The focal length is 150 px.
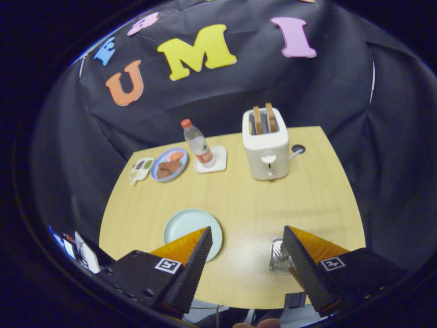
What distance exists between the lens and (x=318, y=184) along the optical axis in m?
0.37

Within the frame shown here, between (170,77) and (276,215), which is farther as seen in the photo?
(170,77)

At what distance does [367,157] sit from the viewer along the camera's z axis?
0.47 meters

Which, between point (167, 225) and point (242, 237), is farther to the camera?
point (167, 225)

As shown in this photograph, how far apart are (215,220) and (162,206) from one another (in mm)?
243

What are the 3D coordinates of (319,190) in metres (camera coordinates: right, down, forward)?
(0.300, 0.091, 0.356)

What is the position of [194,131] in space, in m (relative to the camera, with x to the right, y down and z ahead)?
(-0.081, -0.116, 0.455)

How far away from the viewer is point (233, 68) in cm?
51.9

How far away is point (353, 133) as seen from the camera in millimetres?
529

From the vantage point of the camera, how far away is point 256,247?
0.31 metres

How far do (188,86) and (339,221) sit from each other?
2.805 feet

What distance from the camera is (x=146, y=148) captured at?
0.97 metres

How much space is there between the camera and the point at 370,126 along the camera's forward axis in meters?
0.40

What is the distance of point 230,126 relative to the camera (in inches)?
29.86

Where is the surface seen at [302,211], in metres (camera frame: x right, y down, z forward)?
(0.226, 0.152, 0.337)

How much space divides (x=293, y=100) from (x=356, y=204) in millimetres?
586

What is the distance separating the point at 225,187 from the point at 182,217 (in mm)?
185

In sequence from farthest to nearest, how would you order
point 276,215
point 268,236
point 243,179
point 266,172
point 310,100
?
point 310,100
point 243,179
point 266,172
point 276,215
point 268,236

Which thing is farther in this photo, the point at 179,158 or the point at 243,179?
the point at 179,158

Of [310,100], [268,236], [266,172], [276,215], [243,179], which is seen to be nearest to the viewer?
[268,236]

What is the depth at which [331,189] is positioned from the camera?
1.116ft

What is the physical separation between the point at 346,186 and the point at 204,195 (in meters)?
0.48

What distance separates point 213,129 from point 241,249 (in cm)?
67.2
